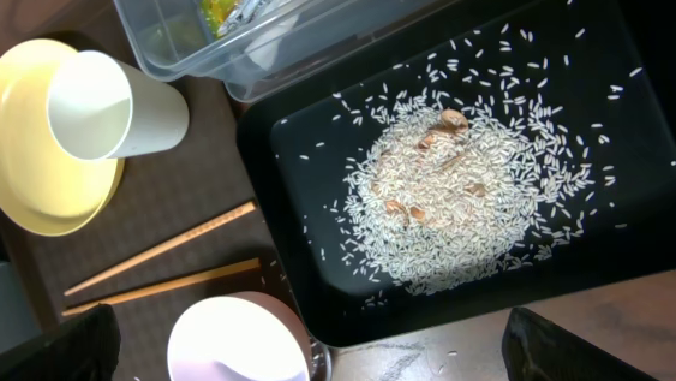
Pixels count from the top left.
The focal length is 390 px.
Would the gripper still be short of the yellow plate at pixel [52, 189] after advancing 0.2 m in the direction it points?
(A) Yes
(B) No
A

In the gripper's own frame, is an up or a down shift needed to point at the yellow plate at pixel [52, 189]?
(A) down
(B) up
A

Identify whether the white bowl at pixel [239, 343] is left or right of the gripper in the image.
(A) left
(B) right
A

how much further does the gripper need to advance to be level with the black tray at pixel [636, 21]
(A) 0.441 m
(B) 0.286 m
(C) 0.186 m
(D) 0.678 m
C

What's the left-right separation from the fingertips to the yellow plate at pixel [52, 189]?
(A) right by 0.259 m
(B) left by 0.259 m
B

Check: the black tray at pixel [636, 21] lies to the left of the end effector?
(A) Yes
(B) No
B

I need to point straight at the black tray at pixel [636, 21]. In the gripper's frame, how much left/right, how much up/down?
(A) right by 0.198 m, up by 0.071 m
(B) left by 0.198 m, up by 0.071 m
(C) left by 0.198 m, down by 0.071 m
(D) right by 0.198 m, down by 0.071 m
A

